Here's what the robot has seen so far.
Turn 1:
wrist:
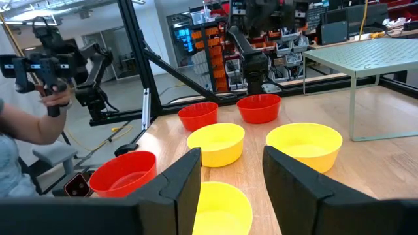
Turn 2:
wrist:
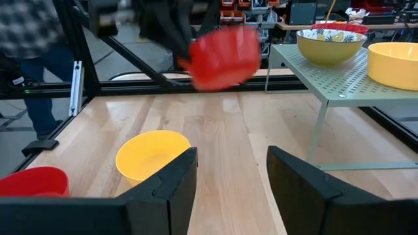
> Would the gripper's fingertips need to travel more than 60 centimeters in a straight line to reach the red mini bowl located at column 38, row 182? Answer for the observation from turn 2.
Nope
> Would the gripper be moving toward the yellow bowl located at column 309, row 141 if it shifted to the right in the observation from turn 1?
Yep
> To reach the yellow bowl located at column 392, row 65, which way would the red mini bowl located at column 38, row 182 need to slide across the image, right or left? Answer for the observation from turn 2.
Right
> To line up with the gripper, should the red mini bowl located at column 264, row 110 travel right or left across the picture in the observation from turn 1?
Left
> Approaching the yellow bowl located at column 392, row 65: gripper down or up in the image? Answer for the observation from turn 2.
Up
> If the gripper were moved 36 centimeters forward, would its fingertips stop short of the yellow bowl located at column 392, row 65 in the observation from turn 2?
Nope
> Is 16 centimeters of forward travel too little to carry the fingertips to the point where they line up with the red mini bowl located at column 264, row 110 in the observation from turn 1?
Yep
